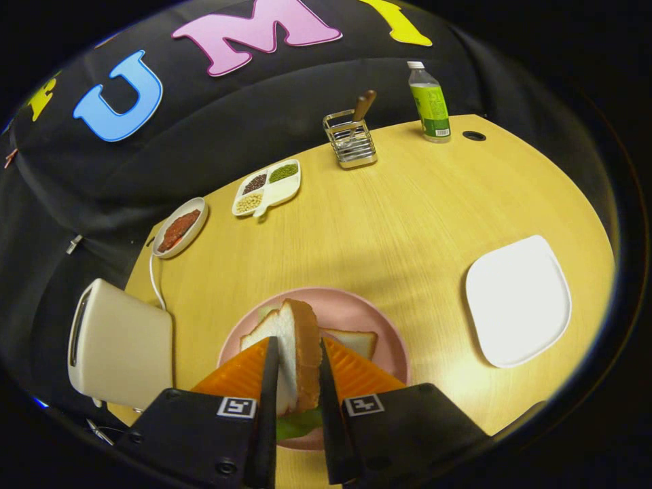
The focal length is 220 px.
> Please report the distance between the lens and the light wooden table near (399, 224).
About 0.276 m
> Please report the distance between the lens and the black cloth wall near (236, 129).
About 0.471 m
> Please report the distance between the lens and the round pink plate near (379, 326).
About 0.184 m
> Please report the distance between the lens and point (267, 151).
About 0.540 m
